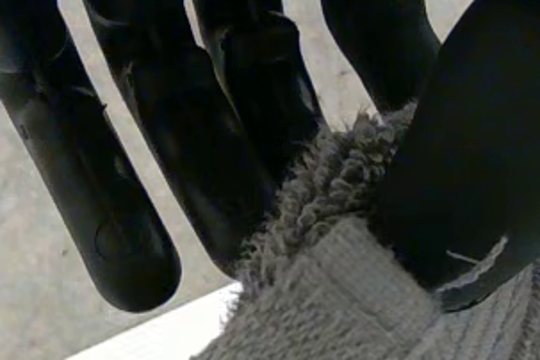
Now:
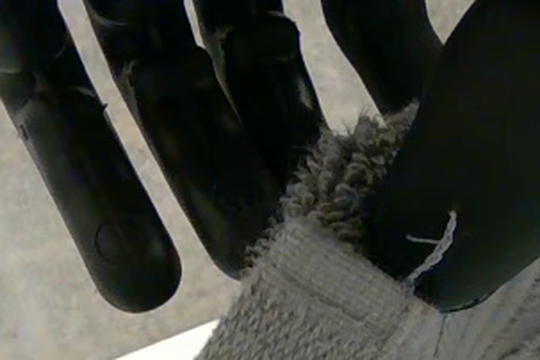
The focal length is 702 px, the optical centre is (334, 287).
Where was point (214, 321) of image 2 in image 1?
out of view
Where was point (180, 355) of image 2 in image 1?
out of view
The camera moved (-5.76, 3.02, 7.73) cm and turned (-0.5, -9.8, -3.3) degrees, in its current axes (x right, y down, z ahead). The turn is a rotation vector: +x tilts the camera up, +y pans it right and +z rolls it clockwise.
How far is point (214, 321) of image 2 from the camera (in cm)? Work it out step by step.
Same point in image 1: out of view, so can't triangulate
Depth by eye ≈ 68.0 cm
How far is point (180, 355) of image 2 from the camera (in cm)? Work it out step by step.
Same point in image 1: out of view, so can't triangulate
Depth by eye ≈ 62.0 cm
